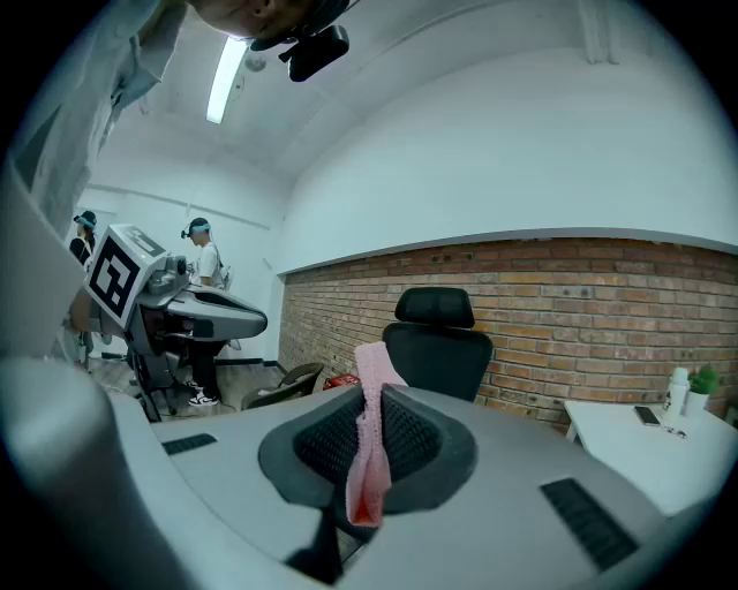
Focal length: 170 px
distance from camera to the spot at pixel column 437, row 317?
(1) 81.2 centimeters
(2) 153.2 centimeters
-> (1)
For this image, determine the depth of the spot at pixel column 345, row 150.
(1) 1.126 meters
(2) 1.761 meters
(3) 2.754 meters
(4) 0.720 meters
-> (2)
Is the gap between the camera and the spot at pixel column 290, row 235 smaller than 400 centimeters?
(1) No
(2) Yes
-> (2)
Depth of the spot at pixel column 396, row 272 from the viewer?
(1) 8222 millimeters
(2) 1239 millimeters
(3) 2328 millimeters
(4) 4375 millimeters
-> (2)
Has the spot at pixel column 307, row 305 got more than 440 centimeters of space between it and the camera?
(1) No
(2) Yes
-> (1)
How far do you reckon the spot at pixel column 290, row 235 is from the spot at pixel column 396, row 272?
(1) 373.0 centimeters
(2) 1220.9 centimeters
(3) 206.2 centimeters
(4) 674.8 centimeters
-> (3)
